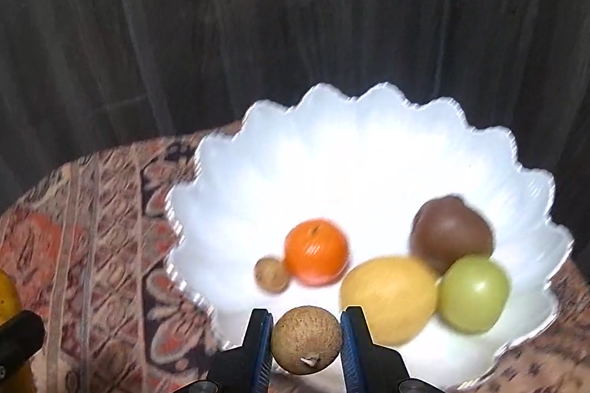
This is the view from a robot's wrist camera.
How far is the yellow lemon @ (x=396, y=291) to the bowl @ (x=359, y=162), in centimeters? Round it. 17 cm.
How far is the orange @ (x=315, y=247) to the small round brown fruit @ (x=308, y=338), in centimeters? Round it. 15 cm.
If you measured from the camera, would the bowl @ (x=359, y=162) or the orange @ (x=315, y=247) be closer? The orange.
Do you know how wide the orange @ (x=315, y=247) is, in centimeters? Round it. 4 cm.
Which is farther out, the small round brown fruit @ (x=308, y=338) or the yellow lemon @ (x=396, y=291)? The yellow lemon.
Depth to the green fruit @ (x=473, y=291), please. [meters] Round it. 0.20 m.
